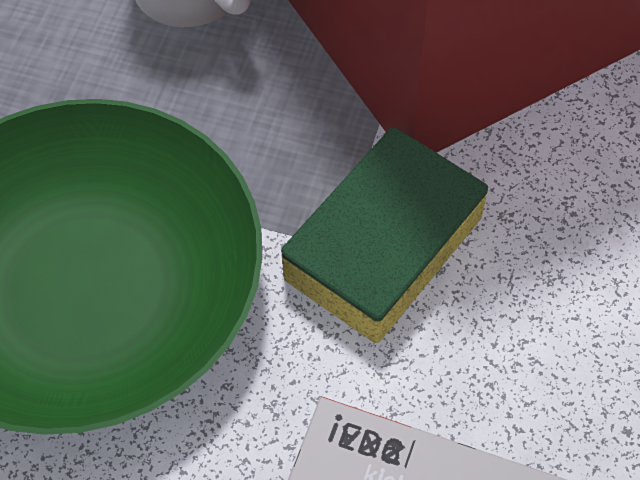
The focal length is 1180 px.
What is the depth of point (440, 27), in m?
0.568
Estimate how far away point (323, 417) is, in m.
0.527
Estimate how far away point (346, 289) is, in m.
0.592
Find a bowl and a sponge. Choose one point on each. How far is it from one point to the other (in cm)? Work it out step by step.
Bowl: pixel (115, 262), depth ≈ 63.3 cm
Sponge: pixel (383, 233), depth ≈ 60.7 cm
Difference in the image plane ≈ 14.3 cm
Depth difference = 63.3 − 60.7 = 2.6 cm
Straight-line distance = √(difference in the image plane² + depth difference²) = √(14.3² + 2.6²) = 14.5 cm
